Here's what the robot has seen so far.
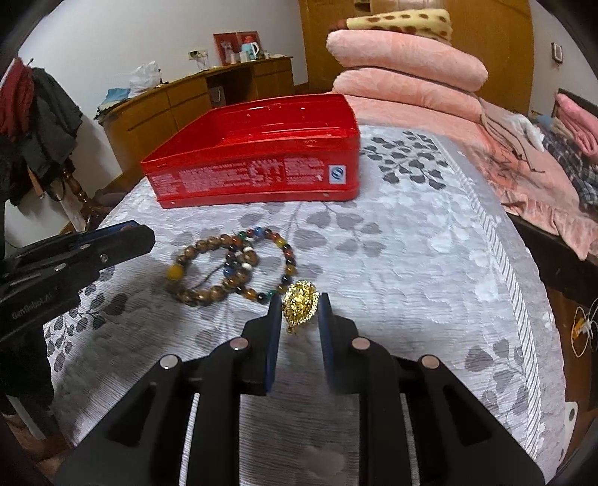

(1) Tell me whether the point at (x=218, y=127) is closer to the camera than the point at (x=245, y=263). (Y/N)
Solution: N
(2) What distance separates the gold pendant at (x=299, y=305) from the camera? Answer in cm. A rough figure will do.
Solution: 12
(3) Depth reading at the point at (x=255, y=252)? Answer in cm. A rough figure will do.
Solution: 18
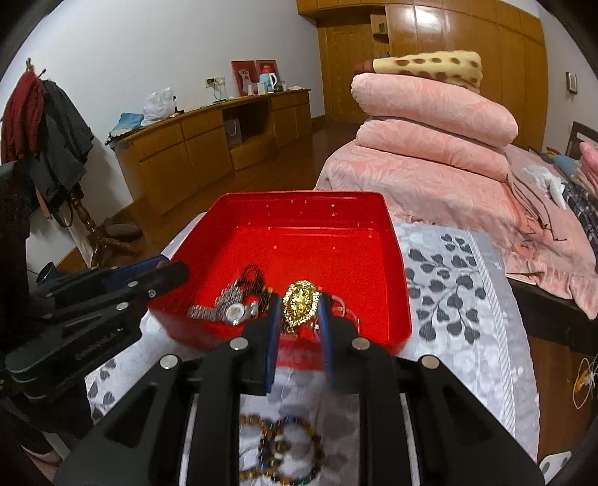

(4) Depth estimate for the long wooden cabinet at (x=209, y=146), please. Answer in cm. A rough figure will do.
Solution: 152
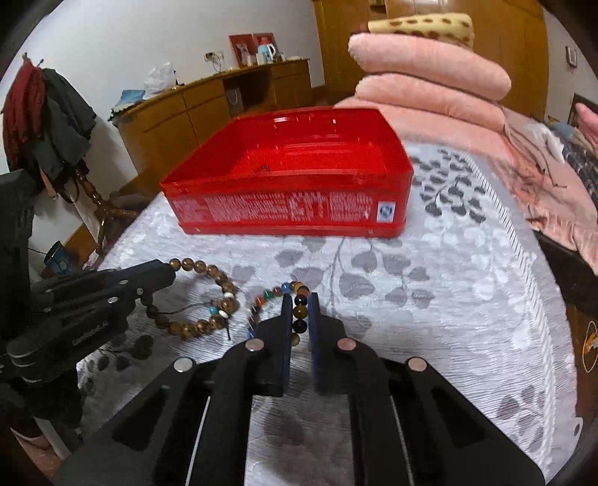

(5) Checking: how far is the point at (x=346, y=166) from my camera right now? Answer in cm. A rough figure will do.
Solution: 31
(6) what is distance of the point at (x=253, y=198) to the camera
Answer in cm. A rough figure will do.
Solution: 19
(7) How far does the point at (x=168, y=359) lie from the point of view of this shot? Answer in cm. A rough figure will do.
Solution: 14
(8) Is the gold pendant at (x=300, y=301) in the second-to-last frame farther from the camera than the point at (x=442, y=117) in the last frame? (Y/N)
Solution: N
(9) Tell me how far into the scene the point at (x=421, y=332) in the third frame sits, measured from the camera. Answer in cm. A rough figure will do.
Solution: 14
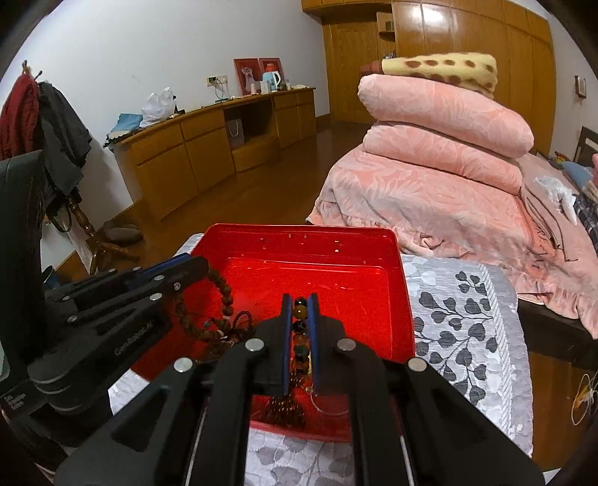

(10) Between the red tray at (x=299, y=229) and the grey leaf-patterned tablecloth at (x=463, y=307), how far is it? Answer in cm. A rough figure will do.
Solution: 24
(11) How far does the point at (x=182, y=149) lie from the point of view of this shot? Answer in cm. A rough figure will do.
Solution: 129
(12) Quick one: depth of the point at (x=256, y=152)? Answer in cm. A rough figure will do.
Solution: 184
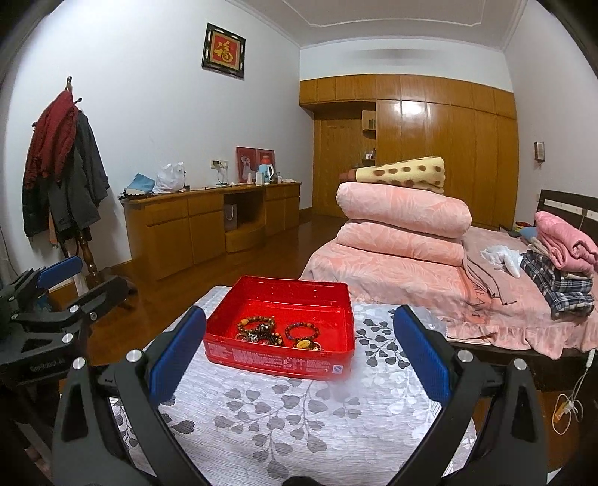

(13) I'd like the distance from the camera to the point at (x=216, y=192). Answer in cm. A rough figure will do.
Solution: 183
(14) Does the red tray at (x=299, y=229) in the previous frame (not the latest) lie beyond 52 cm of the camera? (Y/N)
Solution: N
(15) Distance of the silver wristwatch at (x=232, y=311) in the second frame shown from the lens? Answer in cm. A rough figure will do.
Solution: 24
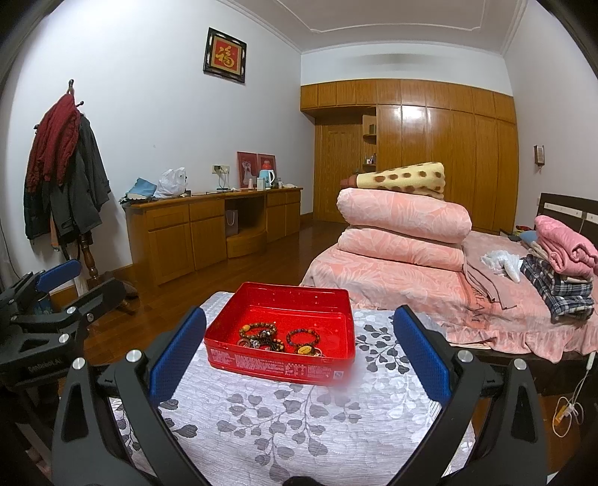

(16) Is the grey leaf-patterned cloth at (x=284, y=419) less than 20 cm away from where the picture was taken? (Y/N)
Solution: N
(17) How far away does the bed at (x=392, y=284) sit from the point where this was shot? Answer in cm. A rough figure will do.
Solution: 82
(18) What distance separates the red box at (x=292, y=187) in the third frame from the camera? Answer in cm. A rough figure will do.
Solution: 18
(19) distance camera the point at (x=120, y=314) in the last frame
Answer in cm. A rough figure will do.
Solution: 116
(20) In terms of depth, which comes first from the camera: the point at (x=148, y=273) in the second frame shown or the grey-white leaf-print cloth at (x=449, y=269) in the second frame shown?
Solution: point at (x=148, y=273) in the second frame shown
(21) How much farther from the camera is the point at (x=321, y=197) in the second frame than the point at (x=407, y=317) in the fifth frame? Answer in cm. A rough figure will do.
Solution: 23
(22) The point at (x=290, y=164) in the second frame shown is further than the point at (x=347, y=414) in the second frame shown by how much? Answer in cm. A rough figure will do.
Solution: 176
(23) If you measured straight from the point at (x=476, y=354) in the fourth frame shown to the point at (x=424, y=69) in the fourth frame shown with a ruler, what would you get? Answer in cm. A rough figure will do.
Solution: 80
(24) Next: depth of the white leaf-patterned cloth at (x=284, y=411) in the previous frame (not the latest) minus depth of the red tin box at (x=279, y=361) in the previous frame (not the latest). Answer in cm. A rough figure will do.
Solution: -6
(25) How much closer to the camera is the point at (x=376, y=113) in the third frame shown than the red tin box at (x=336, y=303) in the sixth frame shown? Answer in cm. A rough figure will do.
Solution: 22
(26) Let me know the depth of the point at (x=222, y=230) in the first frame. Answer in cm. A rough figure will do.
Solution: 21
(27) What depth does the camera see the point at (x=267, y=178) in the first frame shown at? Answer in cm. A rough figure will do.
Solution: 21
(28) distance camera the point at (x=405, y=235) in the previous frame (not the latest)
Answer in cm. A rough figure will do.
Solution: 94
